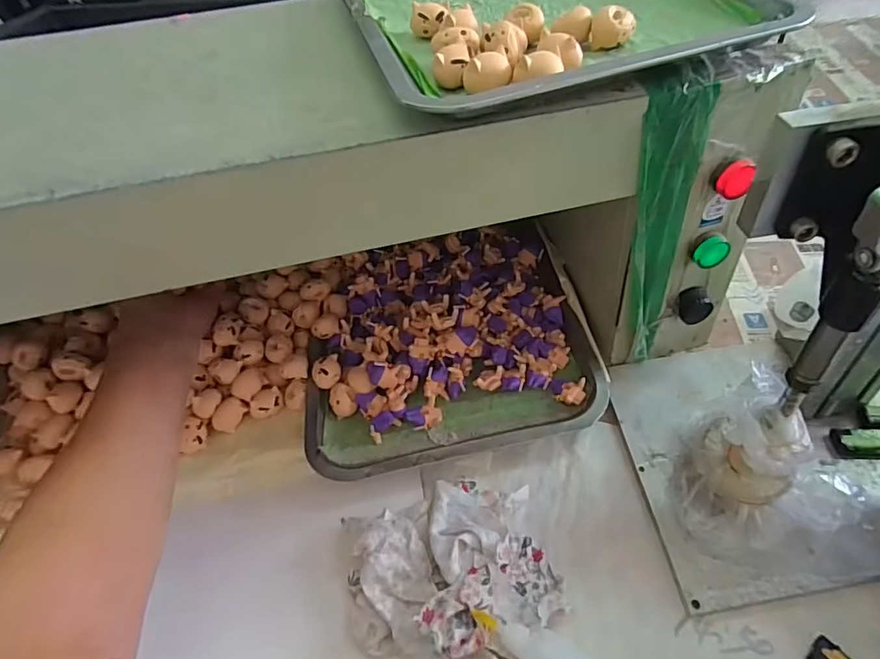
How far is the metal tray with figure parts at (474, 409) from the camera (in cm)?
51.3
